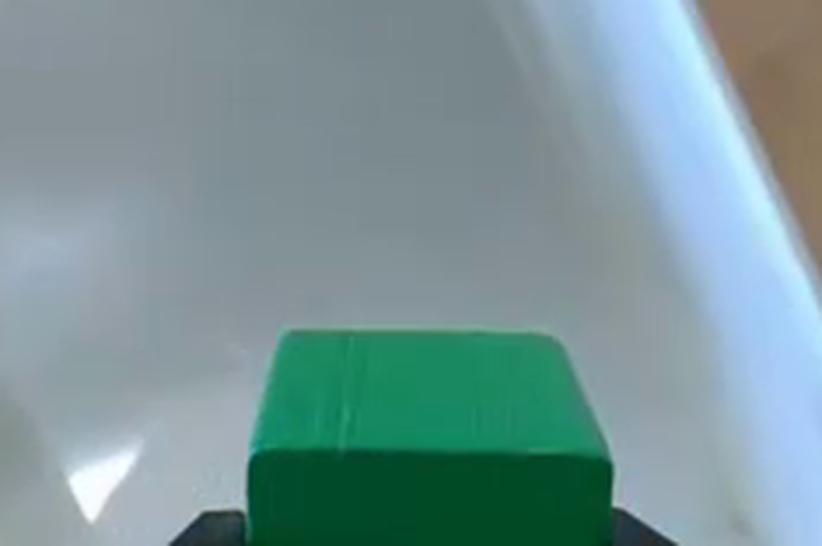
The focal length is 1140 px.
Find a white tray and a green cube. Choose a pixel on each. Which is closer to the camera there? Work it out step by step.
White tray: pixel (106, 50), depth: about 19.4 cm
Green cube: pixel (431, 474), depth: about 9.1 cm
Comparison: 9.1 < 19.4
Closer to the camera: green cube
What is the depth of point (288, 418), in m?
0.097
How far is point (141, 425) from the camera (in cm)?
20.6
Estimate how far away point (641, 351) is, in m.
0.199
